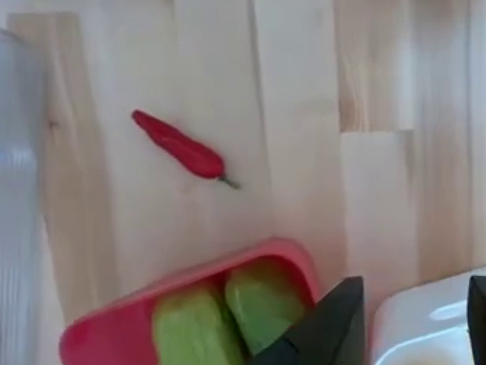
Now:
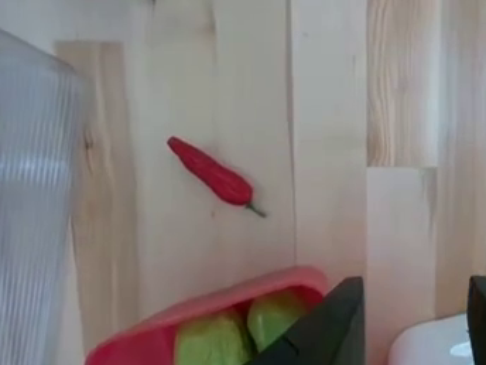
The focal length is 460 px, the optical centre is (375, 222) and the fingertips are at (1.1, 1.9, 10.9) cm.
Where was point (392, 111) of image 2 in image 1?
[363, 72]
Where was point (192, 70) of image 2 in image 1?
[153, 39]
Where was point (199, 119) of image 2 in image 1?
[164, 90]
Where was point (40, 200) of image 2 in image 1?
[8, 188]
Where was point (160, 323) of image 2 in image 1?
[136, 298]
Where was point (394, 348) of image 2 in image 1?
[378, 314]
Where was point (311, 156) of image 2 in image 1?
[283, 125]
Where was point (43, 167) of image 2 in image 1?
[7, 157]
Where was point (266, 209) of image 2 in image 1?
[239, 181]
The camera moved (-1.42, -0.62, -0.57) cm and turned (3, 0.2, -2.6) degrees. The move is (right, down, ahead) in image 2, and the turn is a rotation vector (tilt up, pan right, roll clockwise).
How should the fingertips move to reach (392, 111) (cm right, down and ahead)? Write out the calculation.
Same point in image 1: (363, 72)
Lens distortion: small
Corrected for the turn = (363, 72) rotated by (-3, -0.2, 2.6) degrees = (368, 98)
Disparity in x = 368 - 392 = -24 px
Pixels from centre = 368 - 375 = -7 px
Depth = (focal length × move right - pixels from centre × move ahead) / disparity = (460 × (-1.42) - (-7) × (-0.57)) / (-24) = (-653.2 - 3.99) / (-24) = -657.19 / (-24) = 27.4 cm
Right of the camera = (x - centre x) × depth / focal length = (392 - 375) × 27.4 / 460 = 1.0 cm
Down from the camera = (y - centre y) × depth / focal length = (111 - 222) × 27.4 / 460 = -6.6 cm
From the fingertips = (right, down, depth) - fingertips = (1.0, -6.6, 27.4) - (1.1, 1.9, 10.9) = (-0.1, -8.5, 16.5) cm
Between the fingers? no
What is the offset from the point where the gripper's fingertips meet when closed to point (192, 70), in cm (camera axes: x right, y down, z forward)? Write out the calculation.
Same point in image 1: (153, 39)
Lens distortion: small
Corrected for the turn = (153, 39) rotated by (-3, -0.2, 2.6) degrees = (163, 56)
Disparity in x = 163 - 192 = -29 px
Pixels from centre = 163 - 375 = -212 px
Depth = (focal length × move right - pixels from centre × move ahead) / disparity = (460 × (-1.42) - (-212) × (-0.57)) / (-29) = (-653.2 - 120.84) / (-29) = -774.04 / (-29) = 26.7 cm
Right of the camera = (x - centre x) × depth / focal length = (192 - 375) × 26.7 / 460 = -10.6 cm
Down from the camera = (y - centre y) × depth / focal length = (70 - 222) × 26.7 / 460 = -8.8 cm
From the fingertips = (right, down, depth) - fingertips = (-10.6, -8.8, 26.7) - (1.1, 1.9, 10.9) = (-11.7, -10.7, 15.8) cm
Between the fingers? no
